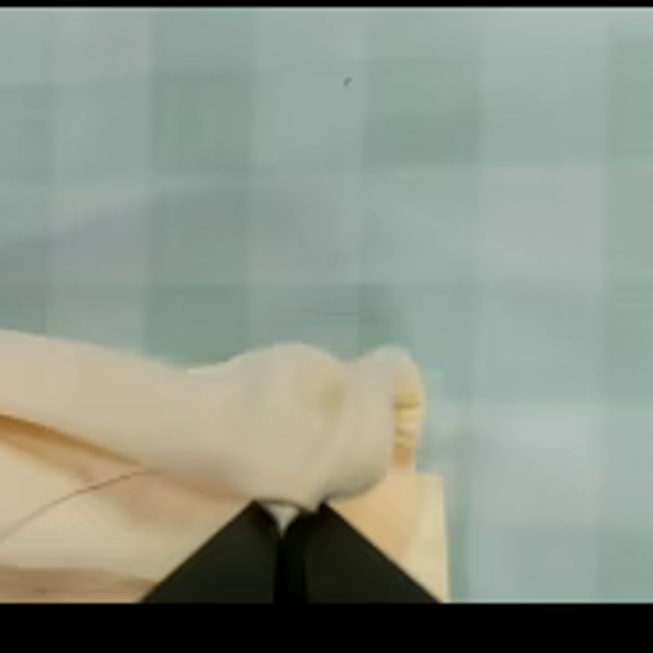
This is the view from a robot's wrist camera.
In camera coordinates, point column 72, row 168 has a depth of 30.9 centimeters.
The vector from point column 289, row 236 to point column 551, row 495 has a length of 12.4 centimeters.
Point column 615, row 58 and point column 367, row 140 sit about 8.4 centimeters from each other.
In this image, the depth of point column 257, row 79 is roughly 29.9 centimeters.
